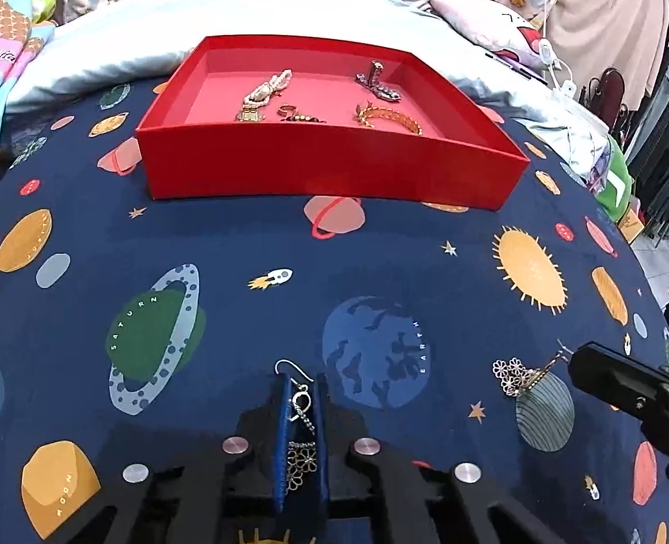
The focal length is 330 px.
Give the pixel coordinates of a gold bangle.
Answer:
(388, 116)

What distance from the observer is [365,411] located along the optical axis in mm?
123

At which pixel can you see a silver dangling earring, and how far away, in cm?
(301, 430), 11.4 cm

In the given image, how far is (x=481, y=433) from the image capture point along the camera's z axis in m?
0.12

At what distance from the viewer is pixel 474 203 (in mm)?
213

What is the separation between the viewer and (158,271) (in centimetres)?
14.3

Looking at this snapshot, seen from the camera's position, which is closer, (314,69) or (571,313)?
(571,313)

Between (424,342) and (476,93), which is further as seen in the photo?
(476,93)

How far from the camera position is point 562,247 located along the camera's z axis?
22.2 cm

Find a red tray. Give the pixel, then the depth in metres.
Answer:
[328,165], 0.174 metres

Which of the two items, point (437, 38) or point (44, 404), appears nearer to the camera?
point (44, 404)

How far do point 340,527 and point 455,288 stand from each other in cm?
13.0

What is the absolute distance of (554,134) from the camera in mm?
469

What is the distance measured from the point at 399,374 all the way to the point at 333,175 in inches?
4.42

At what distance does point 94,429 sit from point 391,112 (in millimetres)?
320

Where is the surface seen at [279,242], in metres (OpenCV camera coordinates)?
(-0.028, -0.015, 0.166)

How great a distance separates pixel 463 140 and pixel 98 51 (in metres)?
0.44

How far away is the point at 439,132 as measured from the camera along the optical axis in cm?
28.7

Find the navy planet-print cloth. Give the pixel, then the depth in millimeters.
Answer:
(194, 249), 154 millimeters

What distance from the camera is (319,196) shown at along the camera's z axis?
0.627 ft

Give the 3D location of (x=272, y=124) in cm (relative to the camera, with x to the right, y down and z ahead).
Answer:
(-2.9, -7.3, 14.6)

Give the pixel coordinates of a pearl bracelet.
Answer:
(266, 91)
